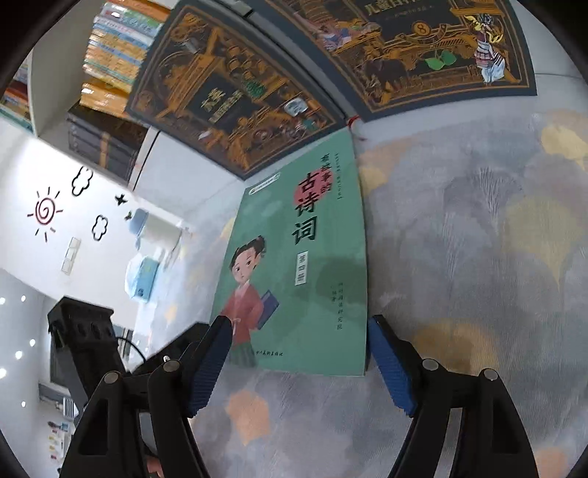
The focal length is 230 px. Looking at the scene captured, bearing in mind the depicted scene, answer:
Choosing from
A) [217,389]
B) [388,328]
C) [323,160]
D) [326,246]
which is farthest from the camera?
[323,160]

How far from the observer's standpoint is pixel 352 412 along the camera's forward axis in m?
0.102

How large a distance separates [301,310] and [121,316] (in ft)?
5.573

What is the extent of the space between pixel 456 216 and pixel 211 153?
0.315 m

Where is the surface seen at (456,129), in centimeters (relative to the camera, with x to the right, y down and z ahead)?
(12.6, -10.2, 12.1)

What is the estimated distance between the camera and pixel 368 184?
6.47 inches

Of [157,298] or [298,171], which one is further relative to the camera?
[157,298]

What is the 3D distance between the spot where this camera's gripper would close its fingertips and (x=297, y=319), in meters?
0.024

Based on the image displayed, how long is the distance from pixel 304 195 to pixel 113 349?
0.253m

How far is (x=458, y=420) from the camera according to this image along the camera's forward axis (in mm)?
63

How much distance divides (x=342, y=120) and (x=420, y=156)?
0.376ft

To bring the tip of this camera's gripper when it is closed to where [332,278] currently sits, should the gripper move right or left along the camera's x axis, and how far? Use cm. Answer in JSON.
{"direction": "right", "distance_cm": 2.3}

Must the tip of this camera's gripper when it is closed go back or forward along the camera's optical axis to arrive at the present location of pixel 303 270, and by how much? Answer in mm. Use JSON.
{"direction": "forward", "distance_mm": 39}

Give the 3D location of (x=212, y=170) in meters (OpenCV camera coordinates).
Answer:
(-0.150, -0.160, 0.362)

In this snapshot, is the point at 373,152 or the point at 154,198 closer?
the point at 373,152

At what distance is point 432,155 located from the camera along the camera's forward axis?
132 millimetres

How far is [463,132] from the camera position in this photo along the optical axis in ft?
0.382

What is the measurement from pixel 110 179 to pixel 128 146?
18.1 cm

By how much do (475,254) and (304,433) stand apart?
0.145m

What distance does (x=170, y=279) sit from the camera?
432 millimetres

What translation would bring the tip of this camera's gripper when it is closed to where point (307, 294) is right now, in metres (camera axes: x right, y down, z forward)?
(0.007, -0.012, 0.026)

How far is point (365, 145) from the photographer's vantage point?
0.606 feet

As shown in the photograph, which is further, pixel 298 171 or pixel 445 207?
pixel 298 171

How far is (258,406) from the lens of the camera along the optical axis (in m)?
0.145

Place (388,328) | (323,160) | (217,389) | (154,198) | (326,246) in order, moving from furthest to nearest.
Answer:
(154,198) → (323,160) → (217,389) → (326,246) → (388,328)

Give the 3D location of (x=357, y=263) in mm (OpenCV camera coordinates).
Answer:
(39, 2, 140)

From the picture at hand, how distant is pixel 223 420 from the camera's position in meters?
0.164
